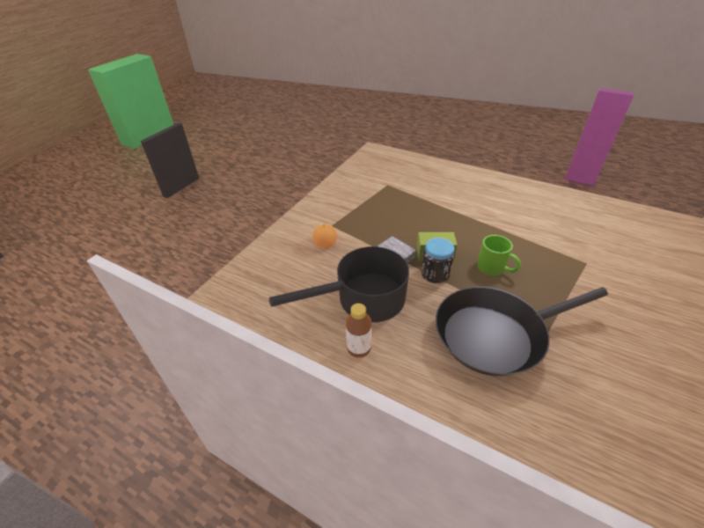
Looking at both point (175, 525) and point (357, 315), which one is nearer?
point (357, 315)

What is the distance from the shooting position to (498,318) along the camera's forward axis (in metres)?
0.937

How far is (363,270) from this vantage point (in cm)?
104.6

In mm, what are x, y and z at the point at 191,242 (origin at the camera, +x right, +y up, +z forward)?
(-877, 118, 2173)

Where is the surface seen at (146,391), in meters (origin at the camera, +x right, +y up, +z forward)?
(-0.782, -0.484, 1.515)

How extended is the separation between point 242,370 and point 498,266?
2.232 feet

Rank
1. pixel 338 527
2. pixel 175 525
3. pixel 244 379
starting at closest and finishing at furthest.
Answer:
pixel 244 379 → pixel 338 527 → pixel 175 525

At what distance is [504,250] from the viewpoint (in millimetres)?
1055

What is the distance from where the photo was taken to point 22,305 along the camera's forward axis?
1.855 meters

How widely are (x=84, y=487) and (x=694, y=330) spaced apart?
5.778 ft

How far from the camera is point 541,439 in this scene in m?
0.731

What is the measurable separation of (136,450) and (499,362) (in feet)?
4.051

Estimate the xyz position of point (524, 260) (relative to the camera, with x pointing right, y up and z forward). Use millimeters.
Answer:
(469, 8, 1086)

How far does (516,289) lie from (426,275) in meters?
0.228

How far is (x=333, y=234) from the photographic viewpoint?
3.640 ft

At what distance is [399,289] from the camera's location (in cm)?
89.0

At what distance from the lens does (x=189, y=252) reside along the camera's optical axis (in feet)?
6.931

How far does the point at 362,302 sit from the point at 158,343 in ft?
1.472

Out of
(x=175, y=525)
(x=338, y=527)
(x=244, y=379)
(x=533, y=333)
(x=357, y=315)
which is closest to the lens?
(x=244, y=379)

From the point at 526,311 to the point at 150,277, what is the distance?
1.756 meters

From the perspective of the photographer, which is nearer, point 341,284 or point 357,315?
point 357,315

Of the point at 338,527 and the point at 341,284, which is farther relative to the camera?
the point at 338,527

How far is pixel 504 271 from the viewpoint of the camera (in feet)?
3.469
